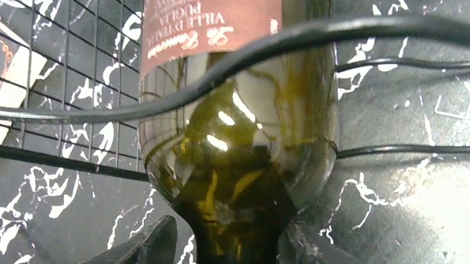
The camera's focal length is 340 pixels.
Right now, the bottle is 0.060 m from the gripper tips.
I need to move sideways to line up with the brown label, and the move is 0.006 m to the left.
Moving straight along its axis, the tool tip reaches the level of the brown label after 0.019 m.
